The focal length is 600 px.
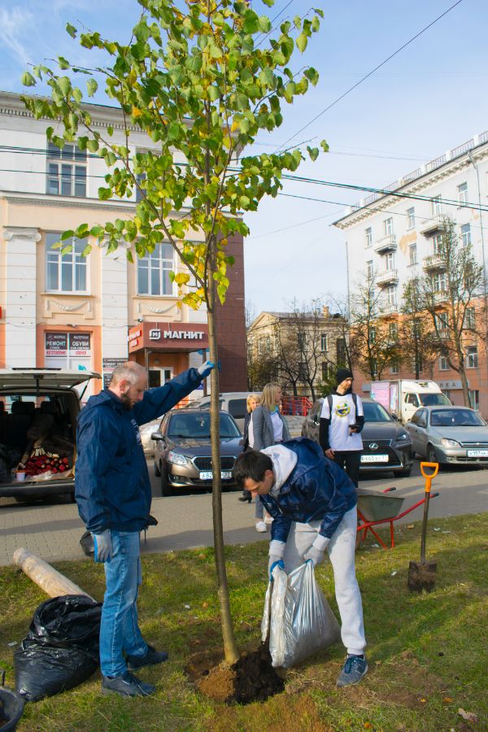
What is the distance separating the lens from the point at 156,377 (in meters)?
25.0

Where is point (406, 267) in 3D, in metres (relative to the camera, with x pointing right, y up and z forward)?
(13.94, 8.42, 51.38)

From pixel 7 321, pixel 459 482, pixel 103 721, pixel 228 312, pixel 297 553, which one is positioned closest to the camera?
pixel 103 721

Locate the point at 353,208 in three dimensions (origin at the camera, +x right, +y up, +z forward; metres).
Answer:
(11.03, 15.86, 60.28)

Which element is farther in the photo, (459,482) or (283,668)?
(459,482)

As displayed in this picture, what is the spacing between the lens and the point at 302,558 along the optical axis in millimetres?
3902

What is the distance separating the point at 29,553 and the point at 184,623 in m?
2.10

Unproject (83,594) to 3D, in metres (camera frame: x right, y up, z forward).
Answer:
(-1.18, -1.68, 4.38)

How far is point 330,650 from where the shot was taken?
4047mm

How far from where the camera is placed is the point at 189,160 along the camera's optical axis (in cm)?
452

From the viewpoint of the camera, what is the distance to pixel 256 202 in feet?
14.7

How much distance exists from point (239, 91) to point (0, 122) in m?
23.3

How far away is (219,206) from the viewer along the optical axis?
14.5 feet

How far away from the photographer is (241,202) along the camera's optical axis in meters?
4.28

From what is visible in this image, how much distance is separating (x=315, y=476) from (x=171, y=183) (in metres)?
2.38

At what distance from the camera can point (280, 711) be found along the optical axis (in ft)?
10.8

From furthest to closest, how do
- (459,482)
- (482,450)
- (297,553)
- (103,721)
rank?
(482,450) > (459,482) > (297,553) > (103,721)

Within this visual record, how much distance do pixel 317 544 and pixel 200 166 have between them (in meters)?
2.89

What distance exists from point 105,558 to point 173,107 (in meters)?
2.94

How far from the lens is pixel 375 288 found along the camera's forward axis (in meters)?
51.4

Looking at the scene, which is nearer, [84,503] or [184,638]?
[84,503]

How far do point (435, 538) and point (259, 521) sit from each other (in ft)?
7.17

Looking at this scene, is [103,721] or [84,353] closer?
[103,721]
